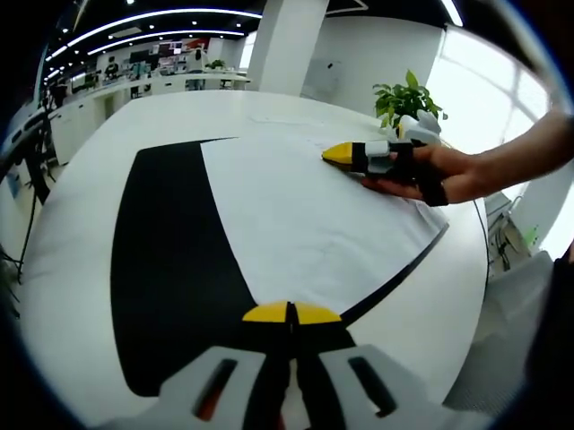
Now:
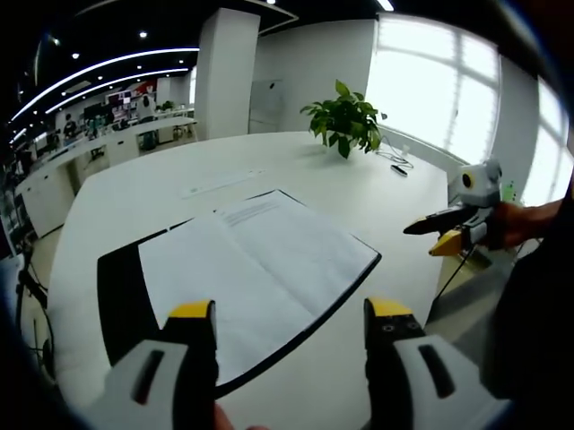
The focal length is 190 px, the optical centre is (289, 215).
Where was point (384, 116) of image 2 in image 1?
[445, 117]
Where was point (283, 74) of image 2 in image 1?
[343, 58]
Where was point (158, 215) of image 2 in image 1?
[224, 127]
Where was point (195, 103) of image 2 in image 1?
[250, 65]
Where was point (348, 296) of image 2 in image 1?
[431, 247]
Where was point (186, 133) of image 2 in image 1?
hidden
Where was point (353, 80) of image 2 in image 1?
hidden
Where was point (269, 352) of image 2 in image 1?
[377, 281]
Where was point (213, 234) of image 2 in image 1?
[296, 151]
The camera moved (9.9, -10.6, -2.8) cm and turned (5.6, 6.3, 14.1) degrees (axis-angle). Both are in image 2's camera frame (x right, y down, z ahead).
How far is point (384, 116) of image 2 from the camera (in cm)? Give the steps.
In image 1: (445, 117)
Lens distortion: too large to triangulate
Depth by eye ~ 76.6 cm
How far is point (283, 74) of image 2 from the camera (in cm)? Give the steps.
In image 1: (343, 58)
Lens distortion: too large to triangulate
Depth by eye ~ 258.2 cm
